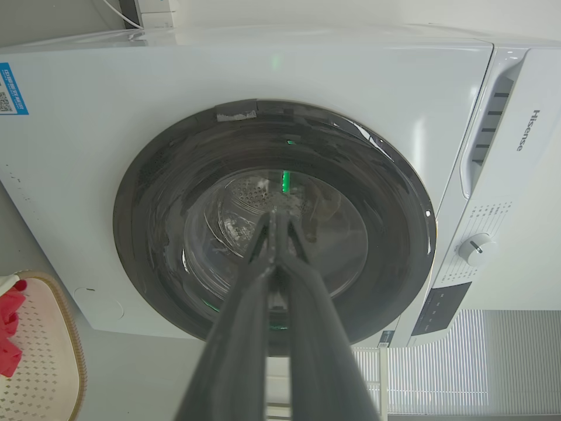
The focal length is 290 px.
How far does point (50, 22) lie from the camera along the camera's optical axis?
58.6 cm

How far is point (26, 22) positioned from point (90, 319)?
2.115 ft

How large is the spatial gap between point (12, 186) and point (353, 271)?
1.987 ft

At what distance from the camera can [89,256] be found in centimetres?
54.8

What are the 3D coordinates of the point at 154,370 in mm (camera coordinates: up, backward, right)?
(-561, -1009, -441)

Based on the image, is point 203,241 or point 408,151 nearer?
point 408,151

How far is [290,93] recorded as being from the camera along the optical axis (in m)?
0.345

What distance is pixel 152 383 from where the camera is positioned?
997 mm

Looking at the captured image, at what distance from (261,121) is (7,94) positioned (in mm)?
373

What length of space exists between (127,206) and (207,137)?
0.565 ft

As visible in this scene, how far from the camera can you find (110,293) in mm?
601

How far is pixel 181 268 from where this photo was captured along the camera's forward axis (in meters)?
0.504

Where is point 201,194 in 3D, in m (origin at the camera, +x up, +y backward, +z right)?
(0.024, -0.430, -0.118)

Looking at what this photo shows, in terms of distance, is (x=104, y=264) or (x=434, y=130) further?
(x=104, y=264)

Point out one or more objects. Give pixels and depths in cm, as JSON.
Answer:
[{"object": "laundry basket", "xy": [48, 356], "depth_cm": 48.7}]

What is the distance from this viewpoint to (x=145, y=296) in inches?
20.02

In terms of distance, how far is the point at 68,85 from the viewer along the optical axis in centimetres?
37.2

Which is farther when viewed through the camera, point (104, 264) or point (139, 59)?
point (104, 264)
